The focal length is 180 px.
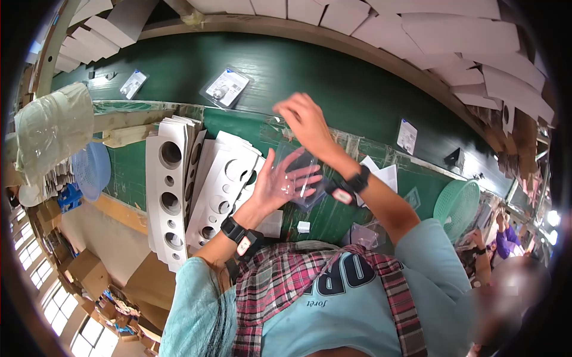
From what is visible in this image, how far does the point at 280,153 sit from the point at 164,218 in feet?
1.11

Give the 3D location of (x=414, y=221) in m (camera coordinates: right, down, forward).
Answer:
(0.246, 0.094, 0.271)

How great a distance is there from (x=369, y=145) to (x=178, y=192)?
491 mm

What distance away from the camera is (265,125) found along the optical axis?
1.487ft

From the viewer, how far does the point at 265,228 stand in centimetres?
54.0

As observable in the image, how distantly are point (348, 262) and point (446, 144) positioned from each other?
2.040 feet

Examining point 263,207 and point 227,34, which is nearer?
point 263,207

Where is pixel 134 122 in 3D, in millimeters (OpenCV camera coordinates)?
(-301, -100, 272)

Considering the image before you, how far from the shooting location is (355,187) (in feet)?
1.06

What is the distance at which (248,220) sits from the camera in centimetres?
34.8

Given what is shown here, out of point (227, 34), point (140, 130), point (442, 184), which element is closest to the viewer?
point (140, 130)

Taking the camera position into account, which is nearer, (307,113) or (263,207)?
(307,113)

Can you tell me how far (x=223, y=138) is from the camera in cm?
45.3

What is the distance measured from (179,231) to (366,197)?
0.42 metres

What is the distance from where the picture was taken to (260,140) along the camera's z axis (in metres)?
0.46

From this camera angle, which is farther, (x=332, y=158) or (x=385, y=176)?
(x=385, y=176)

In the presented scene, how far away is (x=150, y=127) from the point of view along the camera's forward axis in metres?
0.32

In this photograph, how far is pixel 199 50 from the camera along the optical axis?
40.8cm

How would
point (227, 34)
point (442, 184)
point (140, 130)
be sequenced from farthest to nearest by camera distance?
1. point (442, 184)
2. point (227, 34)
3. point (140, 130)

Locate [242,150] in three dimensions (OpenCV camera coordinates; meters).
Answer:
(-0.100, -0.052, 0.448)

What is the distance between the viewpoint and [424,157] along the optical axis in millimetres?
495

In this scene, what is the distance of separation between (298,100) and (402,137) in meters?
0.34

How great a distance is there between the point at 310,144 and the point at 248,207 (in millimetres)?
169
